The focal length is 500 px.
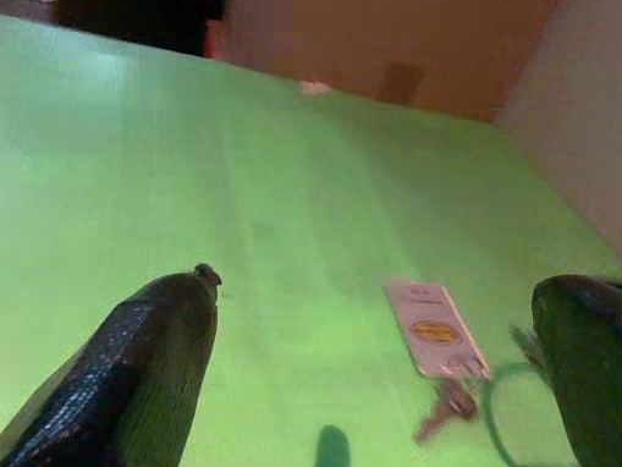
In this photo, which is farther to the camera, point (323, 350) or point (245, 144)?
point (245, 144)

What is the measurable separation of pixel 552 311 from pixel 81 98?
1.372ft

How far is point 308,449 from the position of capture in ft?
0.801

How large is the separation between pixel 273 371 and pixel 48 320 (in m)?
0.117

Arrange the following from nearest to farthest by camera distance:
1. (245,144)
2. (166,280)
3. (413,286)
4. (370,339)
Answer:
(166,280) < (370,339) < (413,286) < (245,144)

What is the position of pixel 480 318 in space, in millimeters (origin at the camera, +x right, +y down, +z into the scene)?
(129, 65, 365)

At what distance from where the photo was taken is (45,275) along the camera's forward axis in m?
0.270

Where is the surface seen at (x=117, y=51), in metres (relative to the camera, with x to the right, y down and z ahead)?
(-0.189, -0.177, 0.497)

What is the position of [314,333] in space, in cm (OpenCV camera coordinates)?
(0.2, 6.2, 30.2)

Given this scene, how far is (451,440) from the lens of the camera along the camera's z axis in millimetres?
275

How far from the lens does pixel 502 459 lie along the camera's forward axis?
277mm

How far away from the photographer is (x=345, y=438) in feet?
0.838

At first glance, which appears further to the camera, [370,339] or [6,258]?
[370,339]

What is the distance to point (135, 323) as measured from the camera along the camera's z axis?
73mm

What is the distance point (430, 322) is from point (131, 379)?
11.92 inches

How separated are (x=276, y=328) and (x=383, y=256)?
125mm

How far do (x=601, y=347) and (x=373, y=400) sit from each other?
0.719 feet

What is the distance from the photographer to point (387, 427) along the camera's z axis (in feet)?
0.882

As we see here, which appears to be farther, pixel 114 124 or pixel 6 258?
pixel 114 124

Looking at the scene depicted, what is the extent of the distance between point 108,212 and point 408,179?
29.0cm

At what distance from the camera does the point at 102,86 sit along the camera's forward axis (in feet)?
1.442

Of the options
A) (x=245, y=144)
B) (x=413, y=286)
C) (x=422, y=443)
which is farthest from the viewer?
(x=245, y=144)

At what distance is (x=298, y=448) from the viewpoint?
243 mm
